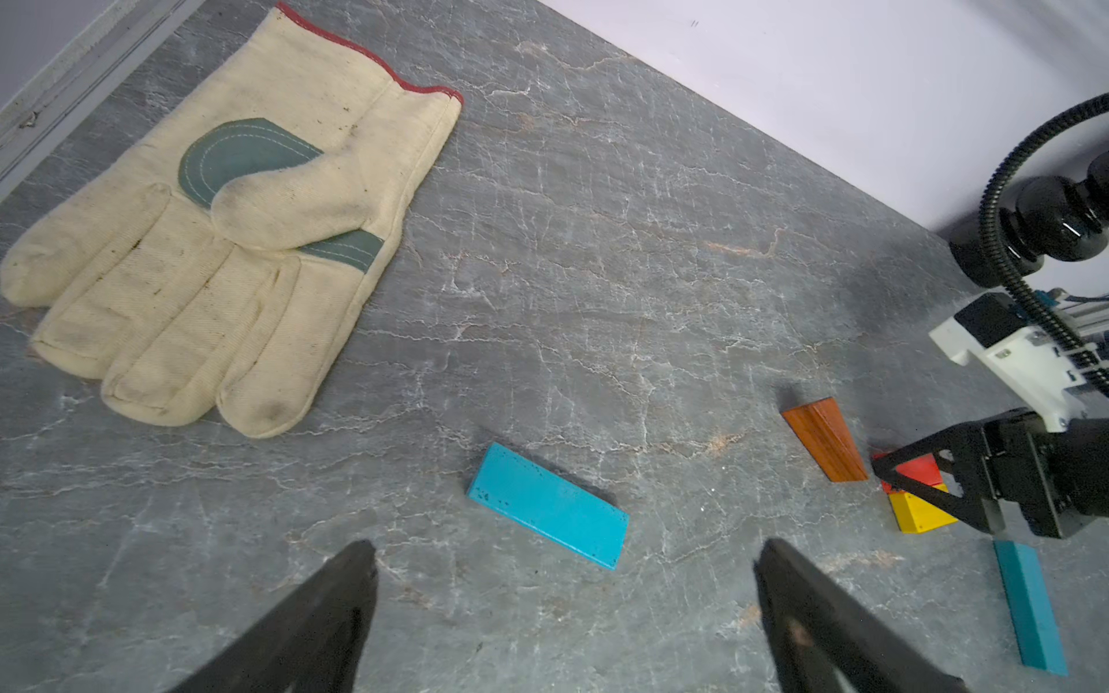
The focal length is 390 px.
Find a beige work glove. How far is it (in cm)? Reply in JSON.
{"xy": [205, 265], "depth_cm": 19.5}
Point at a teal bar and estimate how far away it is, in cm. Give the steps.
Location: (514, 487)
Endpoints: (480, 469), (623, 542)
Apparent size = sqrt((623 - 480)**2 + (542 - 469)**2) = 161 px
Real size ~ 9.0 cm
Distance from the camera = focal length * real size / apparent size = 390 * 9.0 / 161 = 21.8 cm
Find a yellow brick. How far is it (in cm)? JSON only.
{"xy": [918, 515], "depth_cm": 31.3}
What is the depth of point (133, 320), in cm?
17.6
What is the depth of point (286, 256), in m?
0.21
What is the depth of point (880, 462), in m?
0.31
